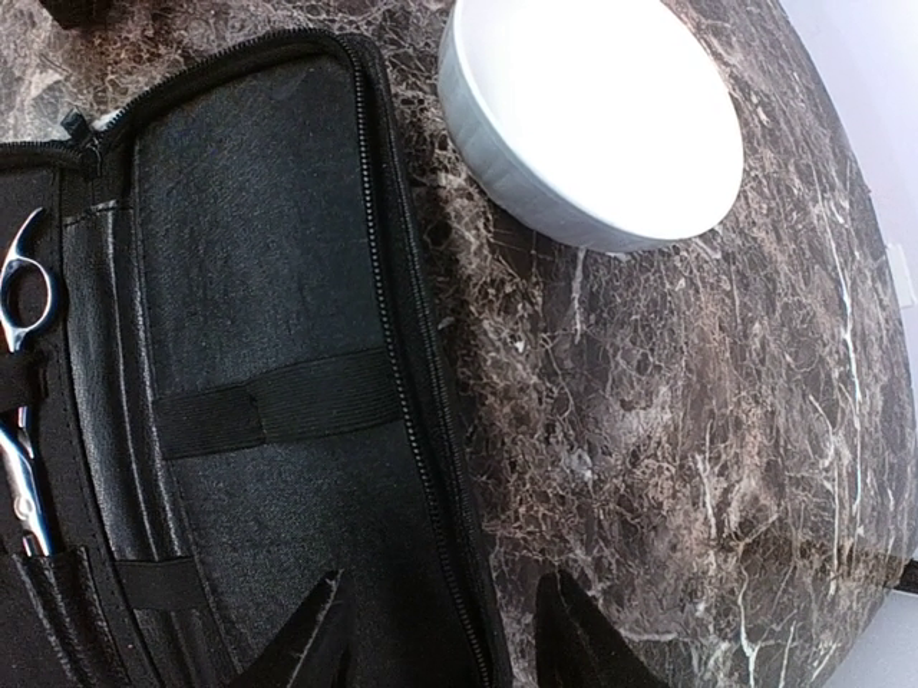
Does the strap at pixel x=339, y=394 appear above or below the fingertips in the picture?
above
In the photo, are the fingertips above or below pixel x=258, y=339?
below
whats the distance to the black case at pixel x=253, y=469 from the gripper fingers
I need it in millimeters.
70 mm
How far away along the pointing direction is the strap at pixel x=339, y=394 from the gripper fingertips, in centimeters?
5.0 cm
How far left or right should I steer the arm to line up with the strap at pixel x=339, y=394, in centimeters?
left 3.0 cm
